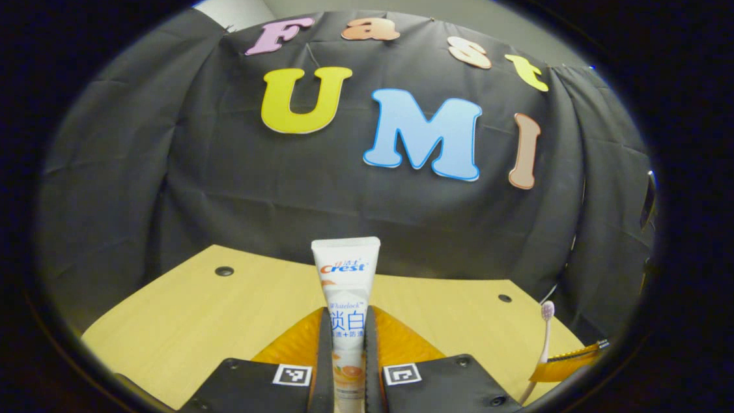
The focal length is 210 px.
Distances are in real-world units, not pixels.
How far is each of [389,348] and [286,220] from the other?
0.67 metres

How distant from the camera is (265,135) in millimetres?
649

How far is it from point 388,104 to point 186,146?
87.2 cm

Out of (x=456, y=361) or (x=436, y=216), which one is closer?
(x=456, y=361)

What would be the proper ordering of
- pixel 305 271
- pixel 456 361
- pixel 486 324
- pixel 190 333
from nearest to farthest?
pixel 456 361 < pixel 190 333 < pixel 486 324 < pixel 305 271

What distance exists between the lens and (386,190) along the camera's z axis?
0.68 m

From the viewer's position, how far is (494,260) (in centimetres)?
71.1

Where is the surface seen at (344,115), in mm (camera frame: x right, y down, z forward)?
(-68, -353, 647)

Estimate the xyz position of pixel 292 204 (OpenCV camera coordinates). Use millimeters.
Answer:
(-255, -9, 681)

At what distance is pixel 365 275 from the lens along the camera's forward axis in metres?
0.12

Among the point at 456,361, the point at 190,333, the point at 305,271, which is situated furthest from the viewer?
the point at 305,271

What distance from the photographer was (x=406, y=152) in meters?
0.67

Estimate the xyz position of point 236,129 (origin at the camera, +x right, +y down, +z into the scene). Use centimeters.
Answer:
(-49.0, -35.3, 63.7)

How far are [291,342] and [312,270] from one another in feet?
1.86

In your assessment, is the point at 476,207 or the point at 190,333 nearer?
the point at 190,333

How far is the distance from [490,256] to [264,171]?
3.043ft

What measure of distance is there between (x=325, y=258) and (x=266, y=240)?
2.228 feet

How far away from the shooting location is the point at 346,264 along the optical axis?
116mm

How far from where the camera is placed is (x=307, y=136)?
657mm

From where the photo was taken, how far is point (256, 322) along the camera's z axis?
0.32 metres

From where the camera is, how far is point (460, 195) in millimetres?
688

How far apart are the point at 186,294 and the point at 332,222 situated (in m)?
0.52
